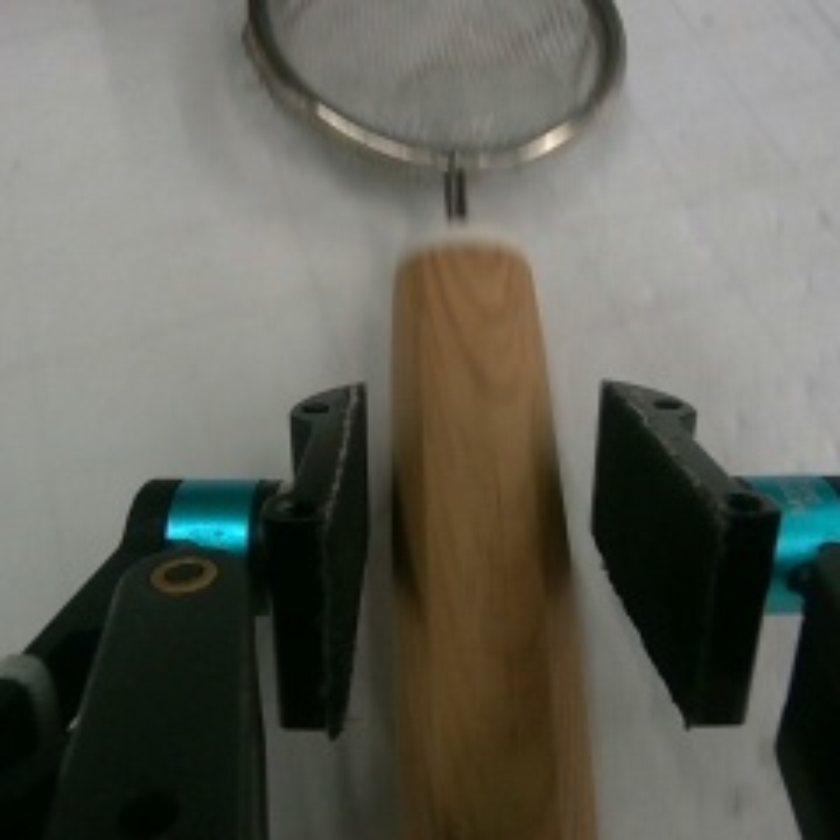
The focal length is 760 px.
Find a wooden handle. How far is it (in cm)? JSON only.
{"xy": [491, 726], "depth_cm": 7.6}
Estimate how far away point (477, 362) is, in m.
0.098
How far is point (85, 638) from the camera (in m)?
0.063
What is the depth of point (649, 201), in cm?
14.3
